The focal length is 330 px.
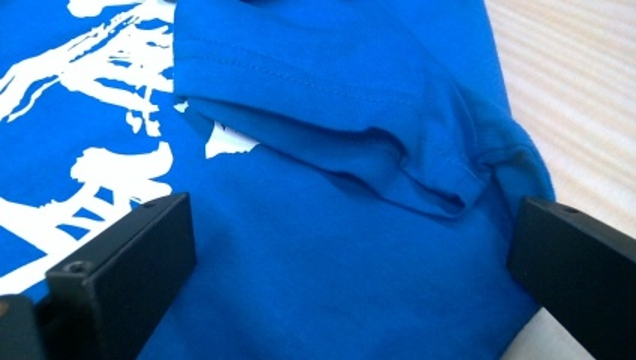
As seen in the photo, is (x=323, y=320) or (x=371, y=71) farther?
(x=371, y=71)

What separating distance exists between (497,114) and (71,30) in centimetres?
15.1

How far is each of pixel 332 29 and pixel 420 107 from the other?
0.042 m

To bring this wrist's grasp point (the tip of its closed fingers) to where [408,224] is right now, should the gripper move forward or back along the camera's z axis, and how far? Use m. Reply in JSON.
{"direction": "back", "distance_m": 0.026}

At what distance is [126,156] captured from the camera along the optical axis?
0.097 meters

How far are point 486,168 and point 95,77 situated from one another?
0.128 m

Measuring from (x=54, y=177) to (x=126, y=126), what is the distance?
2.4cm

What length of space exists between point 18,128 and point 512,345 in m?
0.150

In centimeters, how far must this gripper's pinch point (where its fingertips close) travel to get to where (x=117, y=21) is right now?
11.2

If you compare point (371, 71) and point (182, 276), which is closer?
point (182, 276)

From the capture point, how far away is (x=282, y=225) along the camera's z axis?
0.284 ft

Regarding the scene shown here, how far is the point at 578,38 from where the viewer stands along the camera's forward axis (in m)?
0.138

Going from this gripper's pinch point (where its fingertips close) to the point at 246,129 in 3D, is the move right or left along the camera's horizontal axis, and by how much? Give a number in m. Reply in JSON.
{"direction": "left", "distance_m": 0.030}

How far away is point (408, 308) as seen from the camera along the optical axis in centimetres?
7.8

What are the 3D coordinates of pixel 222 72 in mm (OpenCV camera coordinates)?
(-28, -32, 96)

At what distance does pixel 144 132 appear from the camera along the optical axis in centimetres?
10.0

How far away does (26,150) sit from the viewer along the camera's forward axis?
0.317 feet

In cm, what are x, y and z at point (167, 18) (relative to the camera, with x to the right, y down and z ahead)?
(-6.0, -6.5, 13.0)

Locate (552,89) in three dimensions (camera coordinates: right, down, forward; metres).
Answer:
(0.091, -0.035, 0.126)

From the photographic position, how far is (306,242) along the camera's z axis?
8.5cm

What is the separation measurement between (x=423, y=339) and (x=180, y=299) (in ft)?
0.191

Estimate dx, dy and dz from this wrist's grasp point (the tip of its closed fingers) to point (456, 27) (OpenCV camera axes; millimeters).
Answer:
(41, -61, 3)

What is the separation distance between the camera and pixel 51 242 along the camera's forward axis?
0.085 metres

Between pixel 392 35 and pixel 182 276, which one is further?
pixel 392 35

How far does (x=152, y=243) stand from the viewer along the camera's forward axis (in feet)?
0.209
